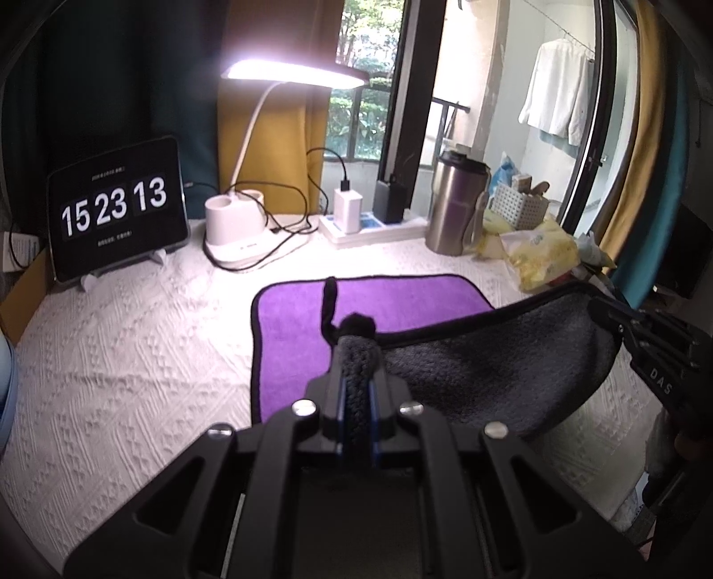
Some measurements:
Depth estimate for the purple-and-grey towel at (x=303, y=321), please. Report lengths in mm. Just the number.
280
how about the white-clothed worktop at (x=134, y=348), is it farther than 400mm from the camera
No
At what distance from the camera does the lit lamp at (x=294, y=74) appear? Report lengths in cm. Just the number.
19.2
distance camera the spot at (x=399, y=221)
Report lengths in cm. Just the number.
44.9
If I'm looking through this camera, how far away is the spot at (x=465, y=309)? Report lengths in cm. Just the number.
32.2
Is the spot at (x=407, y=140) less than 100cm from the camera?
Yes
